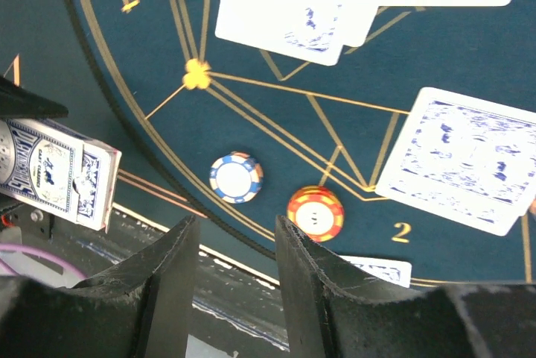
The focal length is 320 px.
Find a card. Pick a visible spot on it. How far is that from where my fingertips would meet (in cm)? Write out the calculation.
Where the fingertips would meet: at (234, 240), depth ≈ 14.8 cm
Card: at (290, 27), depth ≈ 21.9 cm
Forward = object depth − fingertip depth = 21.9 − 14.8 = 7.1 cm
Right of the fingertips ≈ 3.8 cm
Down from the fingertips ≈ -13.2 cm
Straight-line distance = √(forward² + right² + down²) = √(7.1² + 3.8² + (-13.2)²) = 15.5 cm
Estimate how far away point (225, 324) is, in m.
0.34
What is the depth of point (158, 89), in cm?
27.0
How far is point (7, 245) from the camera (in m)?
0.41
